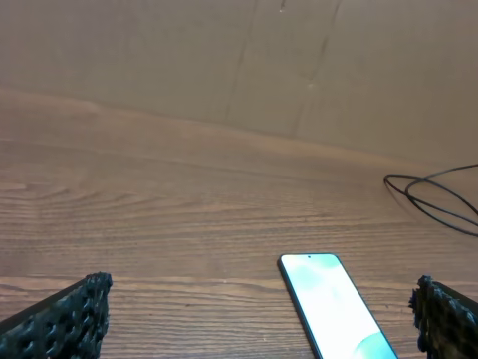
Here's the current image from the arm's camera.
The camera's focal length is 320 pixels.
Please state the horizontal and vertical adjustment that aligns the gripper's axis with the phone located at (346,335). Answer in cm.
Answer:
To line the gripper up with the phone located at (346,335) in its own frame, it should move 7.3 centimeters to the right and 18.1 centimeters down.
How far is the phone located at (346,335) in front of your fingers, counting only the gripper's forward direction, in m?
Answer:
For the fingertips to be even with the phone located at (346,335), the arm must advance 0.128 meters.
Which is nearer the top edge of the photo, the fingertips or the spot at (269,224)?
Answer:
The spot at (269,224) is closer to the top edge than the fingertips.
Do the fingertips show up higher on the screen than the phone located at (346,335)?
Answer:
Yes.
